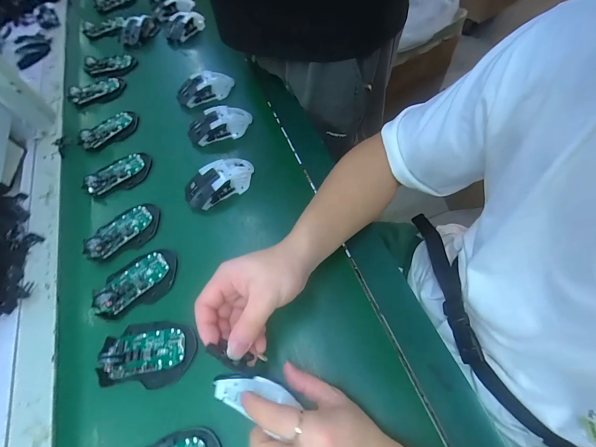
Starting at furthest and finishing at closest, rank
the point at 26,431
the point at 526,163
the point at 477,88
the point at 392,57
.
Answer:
1. the point at 392,57
2. the point at 26,431
3. the point at 477,88
4. the point at 526,163

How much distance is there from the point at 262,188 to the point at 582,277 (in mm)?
493

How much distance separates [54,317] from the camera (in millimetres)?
400

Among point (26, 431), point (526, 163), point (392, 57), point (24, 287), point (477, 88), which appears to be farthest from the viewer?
point (392, 57)

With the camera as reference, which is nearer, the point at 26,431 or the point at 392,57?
the point at 26,431

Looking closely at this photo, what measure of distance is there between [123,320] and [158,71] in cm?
56.6

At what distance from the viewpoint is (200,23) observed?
2.301 ft

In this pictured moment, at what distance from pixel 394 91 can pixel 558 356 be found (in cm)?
114.9

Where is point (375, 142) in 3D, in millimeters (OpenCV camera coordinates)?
(106, -111, 400)

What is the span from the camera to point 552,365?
0.268 meters

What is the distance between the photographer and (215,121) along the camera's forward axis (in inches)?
19.96

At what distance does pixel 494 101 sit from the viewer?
25.3 cm

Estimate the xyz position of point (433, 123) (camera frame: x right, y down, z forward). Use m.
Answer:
(0.150, -0.111, 0.323)

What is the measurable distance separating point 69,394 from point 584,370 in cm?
53.7

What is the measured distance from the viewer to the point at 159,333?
1.213 feet

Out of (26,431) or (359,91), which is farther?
(359,91)

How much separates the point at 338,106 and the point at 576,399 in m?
0.495

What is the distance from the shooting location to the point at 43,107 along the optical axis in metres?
0.567

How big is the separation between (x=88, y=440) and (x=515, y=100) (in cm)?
55.1

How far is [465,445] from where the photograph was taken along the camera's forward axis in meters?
0.298

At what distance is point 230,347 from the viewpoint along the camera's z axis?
26.4cm

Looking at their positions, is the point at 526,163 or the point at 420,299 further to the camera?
the point at 420,299

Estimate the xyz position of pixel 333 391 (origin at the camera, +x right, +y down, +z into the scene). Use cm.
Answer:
(3.5, 16.7, 29.0)
